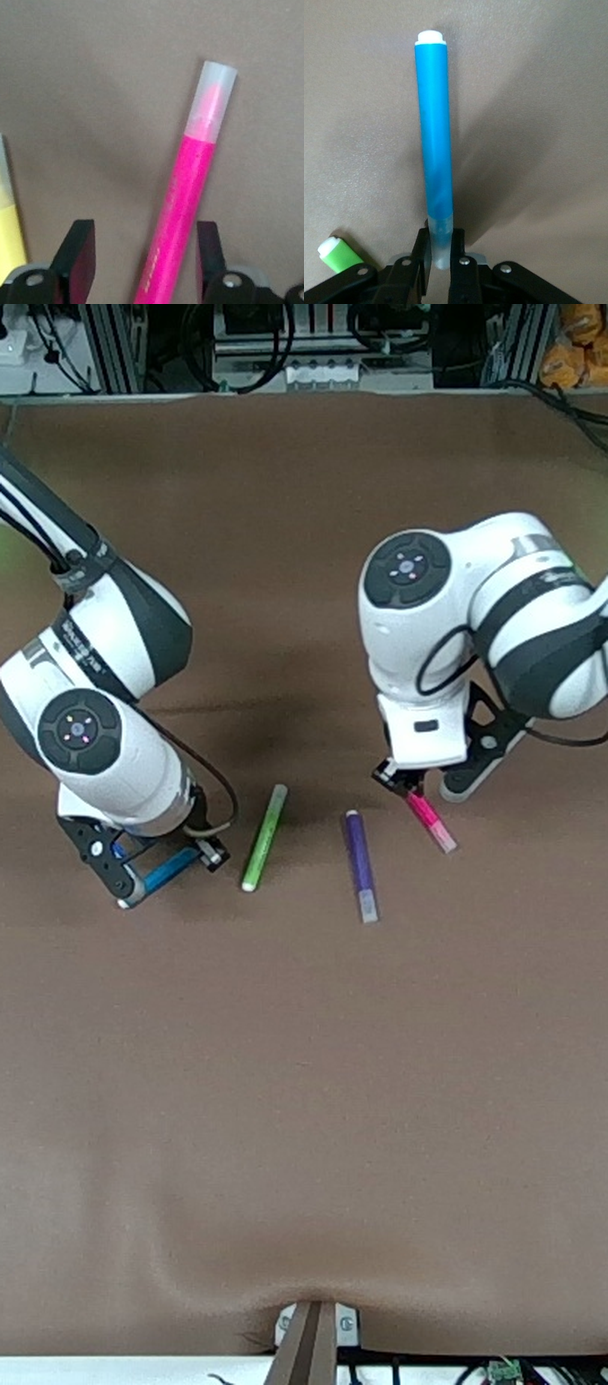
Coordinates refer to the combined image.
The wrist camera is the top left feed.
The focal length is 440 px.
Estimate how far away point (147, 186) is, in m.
0.207
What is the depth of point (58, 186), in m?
0.210
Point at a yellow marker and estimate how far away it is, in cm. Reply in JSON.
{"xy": [0, 208], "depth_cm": 20.3}
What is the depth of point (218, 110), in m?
0.196
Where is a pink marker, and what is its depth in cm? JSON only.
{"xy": [180, 218], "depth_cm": 19.7}
